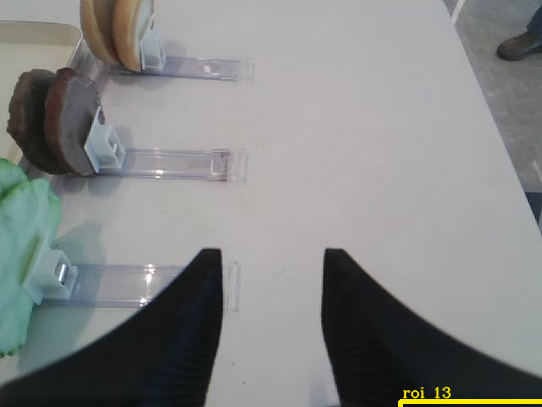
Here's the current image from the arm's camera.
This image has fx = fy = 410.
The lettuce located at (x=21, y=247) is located 22 centimeters from the end effector's fingertips.
